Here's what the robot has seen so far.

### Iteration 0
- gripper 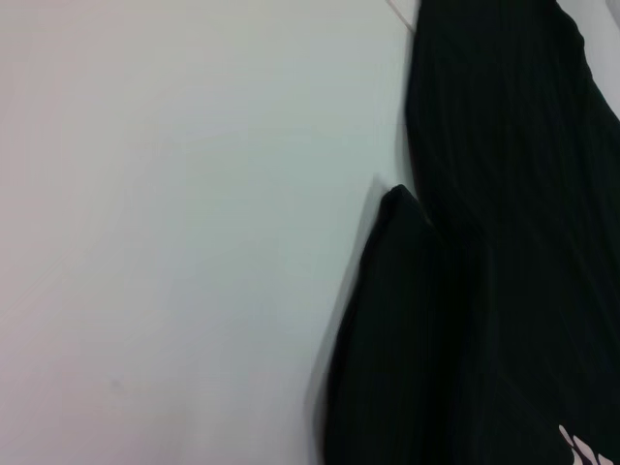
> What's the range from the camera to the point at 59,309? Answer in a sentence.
The image puts the point at 59,309 at a depth of 14.4 centimeters.
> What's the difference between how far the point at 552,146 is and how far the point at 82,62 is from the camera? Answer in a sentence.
The camera's distance to the point at 552,146 is greater than its distance to the point at 82,62 by 30.2 centimeters.
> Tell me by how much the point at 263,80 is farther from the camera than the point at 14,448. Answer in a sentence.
From the camera, the point at 263,80 is more distant than the point at 14,448 by 10.2 centimeters.
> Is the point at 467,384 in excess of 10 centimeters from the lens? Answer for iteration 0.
Yes
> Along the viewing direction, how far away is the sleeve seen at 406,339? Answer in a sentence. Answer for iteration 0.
The camera is separated from the sleeve seen at 406,339 by 24.5 centimeters.

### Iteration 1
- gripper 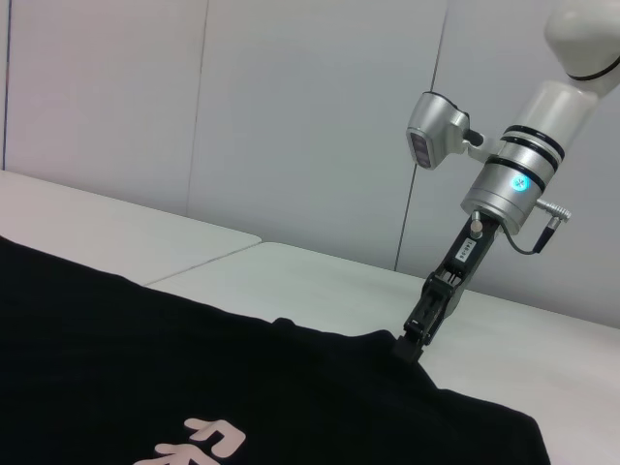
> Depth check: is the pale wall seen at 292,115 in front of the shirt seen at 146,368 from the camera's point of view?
No
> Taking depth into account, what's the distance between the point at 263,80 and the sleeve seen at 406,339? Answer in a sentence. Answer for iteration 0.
The straight-line distance between the point at 263,80 and the sleeve seen at 406,339 is 12.0 centimeters.
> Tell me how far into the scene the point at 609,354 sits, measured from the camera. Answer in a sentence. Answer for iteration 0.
By my estimate, the point at 609,354 is 44.0 centimeters from the camera.
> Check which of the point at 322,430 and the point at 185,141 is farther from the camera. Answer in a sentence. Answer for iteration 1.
Given the point at 322,430 and the point at 185,141, the farther one from the lens is the point at 185,141.
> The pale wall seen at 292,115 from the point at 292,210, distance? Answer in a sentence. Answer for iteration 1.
From the pale wall seen at 292,115 to the point at 292,210 it is 14.1 centimeters.
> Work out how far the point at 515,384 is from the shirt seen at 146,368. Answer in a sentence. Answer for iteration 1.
The direct distance between the point at 515,384 and the shirt seen at 146,368 works out to 32.6 centimeters.
